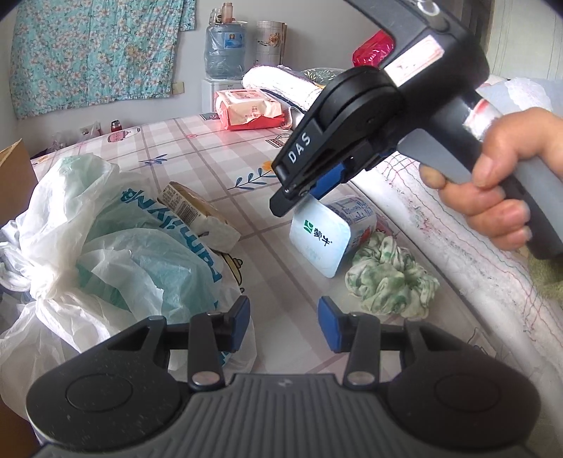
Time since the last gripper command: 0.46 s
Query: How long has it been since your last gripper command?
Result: 0.46 s
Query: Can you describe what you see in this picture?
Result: I see a table with crumpled plastic bags, small packages and a green-and-white ruffled item on it, while a person's hand holds a black and grey device over it and my black gripper shows at the bottom.
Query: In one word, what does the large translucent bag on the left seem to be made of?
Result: Plastic
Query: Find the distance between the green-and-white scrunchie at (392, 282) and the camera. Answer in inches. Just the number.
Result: 7.5
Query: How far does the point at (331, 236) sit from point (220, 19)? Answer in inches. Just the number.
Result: 67.9
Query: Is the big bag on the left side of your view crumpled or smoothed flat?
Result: Crumpled
